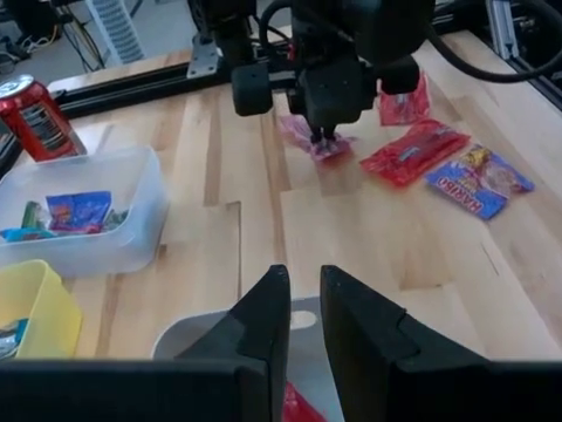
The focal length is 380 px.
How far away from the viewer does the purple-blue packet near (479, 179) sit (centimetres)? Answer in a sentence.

The purple-blue packet near (479, 179) has a depth from the camera of 36.8 centimetres.

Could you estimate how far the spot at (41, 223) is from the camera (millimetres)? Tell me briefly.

The depth of the spot at (41, 223) is 424 millimetres.

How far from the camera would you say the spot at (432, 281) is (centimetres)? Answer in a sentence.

The camera is separated from the spot at (432, 281) by 30.9 centimetres.

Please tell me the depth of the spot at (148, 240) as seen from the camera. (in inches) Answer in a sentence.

The distance from the camera to the spot at (148, 240) is 14.6 inches.

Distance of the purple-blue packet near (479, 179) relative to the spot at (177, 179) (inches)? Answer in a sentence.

The vector from the spot at (177, 179) to the purple-blue packet near (479, 179) has a length of 13.1 inches.

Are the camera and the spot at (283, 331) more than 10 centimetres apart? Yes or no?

no

